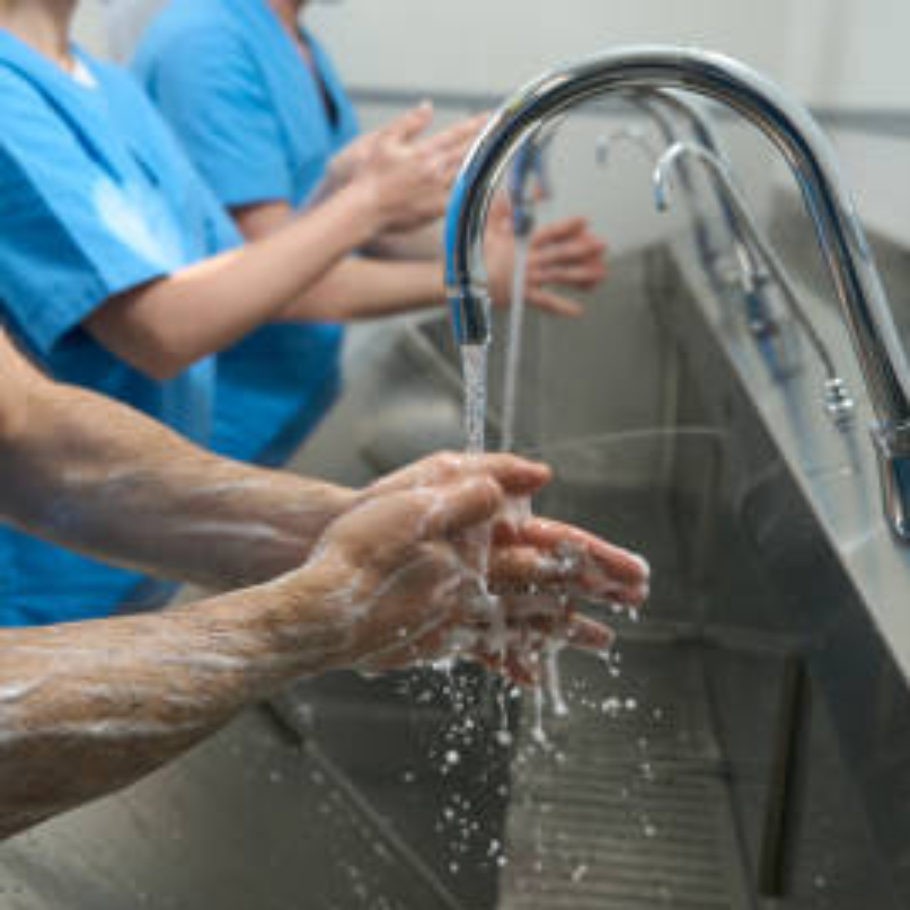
Q1. Distance from the man in blue scrubs at (x=299, y=103) to the blue scrub top at (x=42, y=279)? Use cm. Roughly is fine. Return JSON.
A1. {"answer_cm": 78}

